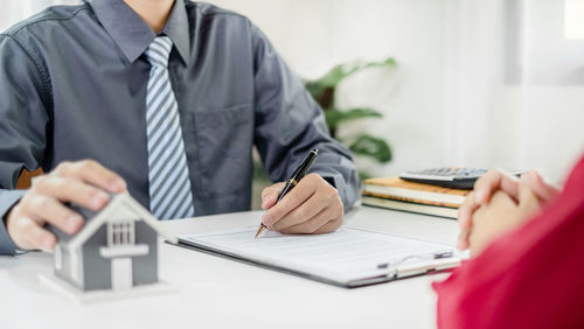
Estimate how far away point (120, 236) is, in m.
0.63
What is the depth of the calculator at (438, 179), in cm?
132.1
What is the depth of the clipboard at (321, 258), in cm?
79.6
